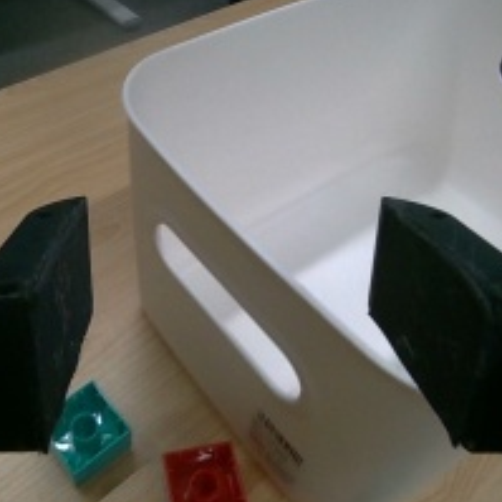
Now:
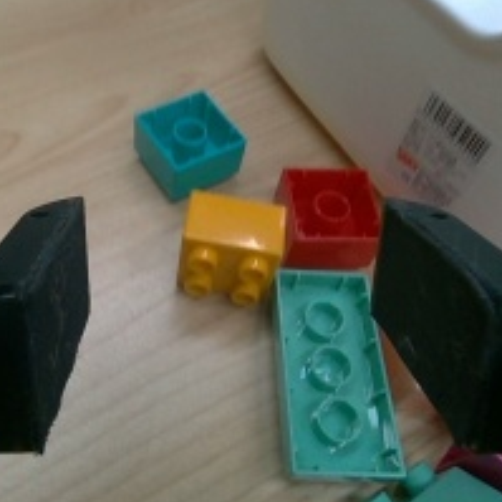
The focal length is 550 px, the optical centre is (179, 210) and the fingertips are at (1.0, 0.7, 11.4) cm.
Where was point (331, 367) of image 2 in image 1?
out of view
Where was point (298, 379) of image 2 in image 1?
out of view
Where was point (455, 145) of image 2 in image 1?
[283, 448]
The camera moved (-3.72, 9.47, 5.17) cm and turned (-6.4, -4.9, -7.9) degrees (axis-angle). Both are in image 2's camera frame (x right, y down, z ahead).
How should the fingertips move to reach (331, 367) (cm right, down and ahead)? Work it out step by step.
Same point in image 1: out of view, so can't triangulate
Estimated depth ~ 17.2 cm
Right of the camera = (x - centre x) * depth / focal length = (331 - 179) * 17.2 / 550 = 4.8 cm
Down from the camera = (y - centre y) * depth / focal length = (367 - 210) * 17.2 / 550 = 4.9 cm
Offset = (right, down, depth) - fingertips = (4.8, 4.9, 17.2) - (1.0, 0.7, 11.4) = (3.8, 4.2, 5.8) cm
Between the fingers? no
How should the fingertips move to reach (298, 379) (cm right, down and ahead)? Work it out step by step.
Same point in image 1: out of view, so can't triangulate
Estimated depth ~ 16.9 cm
Right of the camera = (x - centre x) * depth / focal length = (298 - 179) * 16.9 / 550 = 3.7 cm
Down from the camera = (y - centre y) * depth / focal length = (379 - 210) * 16.9 / 550 = 5.2 cm
Offset = (right, down, depth) - fingertips = (3.7, 5.2, 16.9) - (1.0, 0.7, 11.4) = (2.7, 4.5, 5.5) cm
Between the fingers? no
